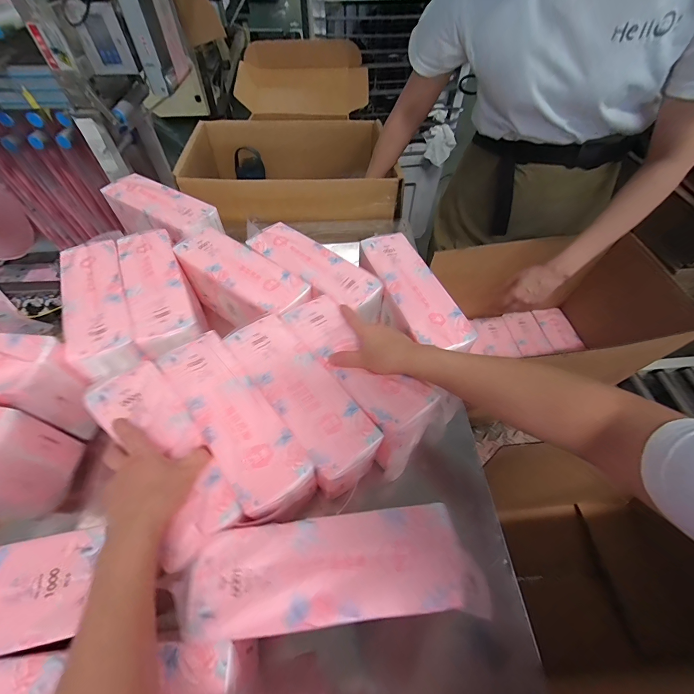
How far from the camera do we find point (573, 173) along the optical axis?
1.981 ft

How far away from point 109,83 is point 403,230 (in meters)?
0.99

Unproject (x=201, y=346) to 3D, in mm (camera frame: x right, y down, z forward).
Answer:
(-207, -1, 459)

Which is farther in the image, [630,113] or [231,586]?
[630,113]

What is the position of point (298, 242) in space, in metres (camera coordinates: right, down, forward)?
(-0.088, -0.191, 0.589)

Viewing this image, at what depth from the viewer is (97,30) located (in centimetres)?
82.1

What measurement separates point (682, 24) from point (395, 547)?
70.3cm

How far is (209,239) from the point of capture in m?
0.58

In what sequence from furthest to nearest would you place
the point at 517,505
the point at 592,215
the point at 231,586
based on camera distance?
1. the point at 517,505
2. the point at 592,215
3. the point at 231,586

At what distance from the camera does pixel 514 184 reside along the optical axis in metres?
0.63

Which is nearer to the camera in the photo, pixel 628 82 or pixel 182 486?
pixel 182 486

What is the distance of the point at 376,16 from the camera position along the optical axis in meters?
1.15

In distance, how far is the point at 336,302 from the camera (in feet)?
1.67

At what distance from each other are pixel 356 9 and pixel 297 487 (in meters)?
1.55

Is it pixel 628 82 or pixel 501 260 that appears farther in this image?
pixel 501 260

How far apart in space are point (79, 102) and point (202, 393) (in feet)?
3.48

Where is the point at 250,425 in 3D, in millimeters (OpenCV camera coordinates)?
(-117, 96, 394)

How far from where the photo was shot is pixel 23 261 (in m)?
1.67

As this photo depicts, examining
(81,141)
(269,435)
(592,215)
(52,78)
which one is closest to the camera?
(269,435)

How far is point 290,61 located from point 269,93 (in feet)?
0.42

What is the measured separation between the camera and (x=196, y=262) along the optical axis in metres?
0.56

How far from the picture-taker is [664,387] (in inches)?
38.87

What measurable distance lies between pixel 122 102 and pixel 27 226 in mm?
755
